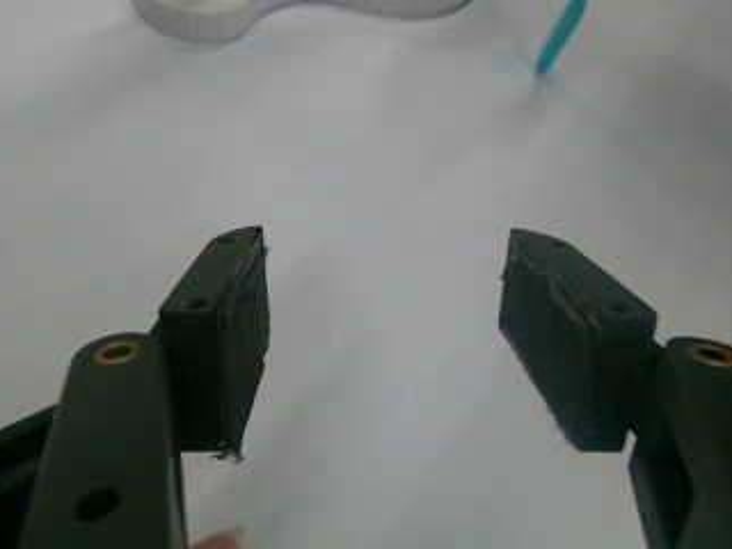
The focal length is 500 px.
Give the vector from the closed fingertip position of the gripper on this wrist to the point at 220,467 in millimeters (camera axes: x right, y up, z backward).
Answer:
(-46, -62, -39)

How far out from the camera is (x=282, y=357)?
170 mm

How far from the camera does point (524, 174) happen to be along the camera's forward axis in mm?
252

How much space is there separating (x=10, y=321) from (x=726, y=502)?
179 mm

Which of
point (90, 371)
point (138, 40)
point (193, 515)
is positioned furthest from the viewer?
point (138, 40)

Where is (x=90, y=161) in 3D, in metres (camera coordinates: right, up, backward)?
(-0.106, 0.044, -0.187)

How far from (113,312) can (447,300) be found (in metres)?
0.122

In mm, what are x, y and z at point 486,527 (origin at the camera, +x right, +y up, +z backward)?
(39, -81, -160)

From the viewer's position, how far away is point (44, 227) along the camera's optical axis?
0.169 metres

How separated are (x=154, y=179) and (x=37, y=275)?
0.055m

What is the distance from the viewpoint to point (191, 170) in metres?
0.198

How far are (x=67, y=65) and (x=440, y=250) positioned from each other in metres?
0.178

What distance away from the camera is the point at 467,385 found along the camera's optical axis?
184 mm

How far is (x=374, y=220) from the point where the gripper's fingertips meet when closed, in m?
0.104

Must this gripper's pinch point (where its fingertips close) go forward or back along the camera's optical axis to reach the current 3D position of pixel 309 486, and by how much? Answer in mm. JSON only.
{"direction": "forward", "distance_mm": 44}

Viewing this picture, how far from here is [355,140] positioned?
9.12 inches

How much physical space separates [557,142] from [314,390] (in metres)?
0.195

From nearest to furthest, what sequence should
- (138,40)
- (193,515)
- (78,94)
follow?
(193,515) < (78,94) < (138,40)

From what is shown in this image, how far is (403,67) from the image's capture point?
0.882ft

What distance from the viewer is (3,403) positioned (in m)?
0.140

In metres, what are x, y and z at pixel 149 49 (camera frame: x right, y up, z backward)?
(-0.100, 0.104, -0.225)

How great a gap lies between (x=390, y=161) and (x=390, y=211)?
0.097 feet

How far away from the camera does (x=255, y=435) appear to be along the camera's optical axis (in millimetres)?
154

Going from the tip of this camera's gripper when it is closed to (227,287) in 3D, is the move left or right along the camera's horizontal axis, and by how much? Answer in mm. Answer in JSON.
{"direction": "left", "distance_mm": 26}

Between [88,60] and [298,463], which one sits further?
[88,60]

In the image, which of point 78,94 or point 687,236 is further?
point 687,236
